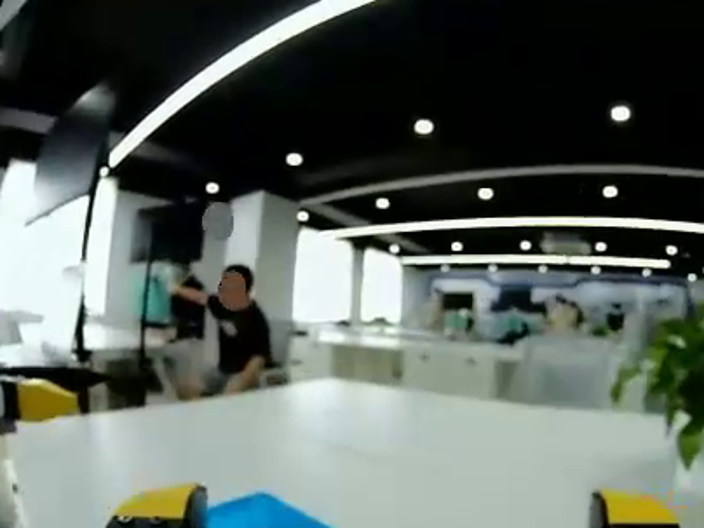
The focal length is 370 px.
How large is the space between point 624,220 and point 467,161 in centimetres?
224.6

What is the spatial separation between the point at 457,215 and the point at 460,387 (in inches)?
116.65

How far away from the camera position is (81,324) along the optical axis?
2.876ft

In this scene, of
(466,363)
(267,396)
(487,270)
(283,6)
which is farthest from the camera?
(487,270)

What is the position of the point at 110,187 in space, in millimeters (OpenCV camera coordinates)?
(-2898, -1005, 3680)

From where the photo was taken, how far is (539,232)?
4.77 m

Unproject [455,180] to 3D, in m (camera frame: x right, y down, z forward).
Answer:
(1.135, -0.959, 3.950)

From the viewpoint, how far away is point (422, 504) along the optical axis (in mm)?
427

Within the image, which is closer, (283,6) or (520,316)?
(283,6)

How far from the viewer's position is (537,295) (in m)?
4.75

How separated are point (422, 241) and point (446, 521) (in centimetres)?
514.1

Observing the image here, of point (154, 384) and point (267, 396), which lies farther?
point (154, 384)

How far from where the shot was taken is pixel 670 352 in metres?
0.40

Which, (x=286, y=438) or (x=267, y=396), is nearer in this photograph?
(x=286, y=438)

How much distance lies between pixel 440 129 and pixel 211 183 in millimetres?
2885

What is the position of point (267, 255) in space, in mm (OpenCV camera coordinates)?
(-1034, -120, 4437)

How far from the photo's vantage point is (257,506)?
342 mm

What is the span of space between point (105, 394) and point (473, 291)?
4776 millimetres

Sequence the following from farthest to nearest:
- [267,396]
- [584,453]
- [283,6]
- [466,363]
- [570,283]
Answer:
1. [570,283]
2. [466,363]
3. [283,6]
4. [267,396]
5. [584,453]

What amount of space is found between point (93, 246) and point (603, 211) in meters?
6.23

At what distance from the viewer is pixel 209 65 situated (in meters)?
1.97

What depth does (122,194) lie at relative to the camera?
12.516ft

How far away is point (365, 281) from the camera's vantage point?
205.29 inches
